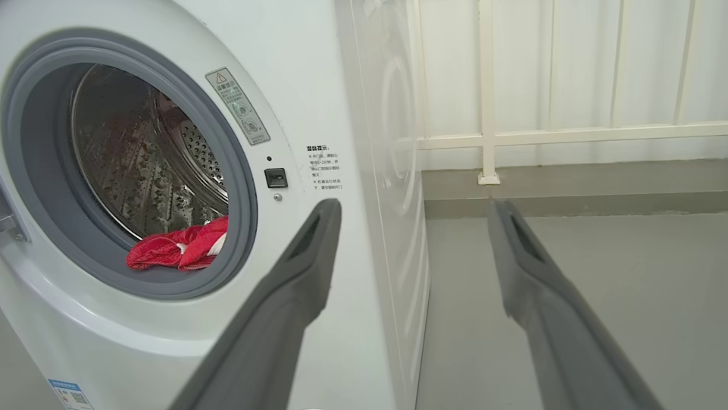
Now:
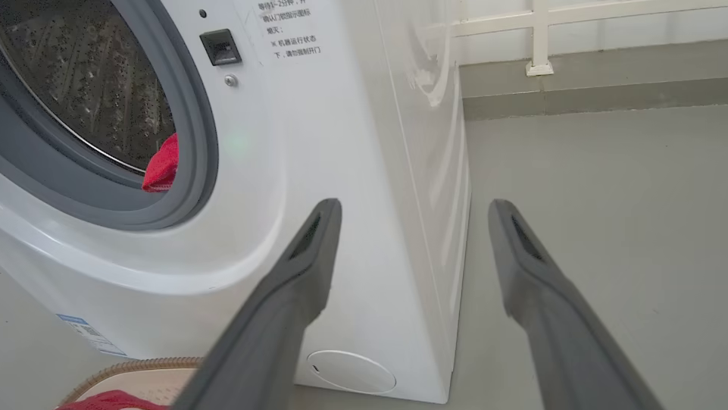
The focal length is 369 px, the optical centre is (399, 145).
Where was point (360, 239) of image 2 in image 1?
[348, 308]
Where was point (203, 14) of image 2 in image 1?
[269, 158]
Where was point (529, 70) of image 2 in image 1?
[480, 179]
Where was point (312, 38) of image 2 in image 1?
[338, 180]
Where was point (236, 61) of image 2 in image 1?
[284, 186]
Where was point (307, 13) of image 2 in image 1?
[337, 168]
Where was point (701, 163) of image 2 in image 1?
[615, 265]
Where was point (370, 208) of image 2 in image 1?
[358, 285]
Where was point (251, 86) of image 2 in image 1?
[291, 201]
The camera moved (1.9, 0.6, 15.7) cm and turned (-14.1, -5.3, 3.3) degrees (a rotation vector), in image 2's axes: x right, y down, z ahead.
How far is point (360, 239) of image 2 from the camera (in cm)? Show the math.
Match in image 1: (348, 308)
Lens distortion: small
Corrected for the turn = (348, 308) rotated by (14.1, 5.3, -3.3) degrees = (391, 209)
Parallax in x = 391 - 360 = 31 px
Pixels from centre = 391 - 399 = -8 px
Depth = (focal length · move right - pixels from centre · move ahead) / parallax = (369 · 1.9 - (-8) · 15.7) / 31 = (701.1 - (-125.6)) / 31 = 826.7 / 31 = 26.7 cm
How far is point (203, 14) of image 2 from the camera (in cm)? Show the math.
Match in image 1: (269, 158)
Lens distortion: small
Corrected for the turn = (269, 158) rotated by (14.1, 5.3, -3.3) degrees = (303, 73)
Parallax in x = 303 - 203 = 100 px
Pixels from centre = 303 - 399 = -96 px
Depth = (focal length · move right - pixels from centre · move ahead) / parallax = (369 · 1.9 - (-96) · 15.7) / 100 = (701.1 - (-1507.2)) / 100 = 2208.3 / 100 = 22.1 cm
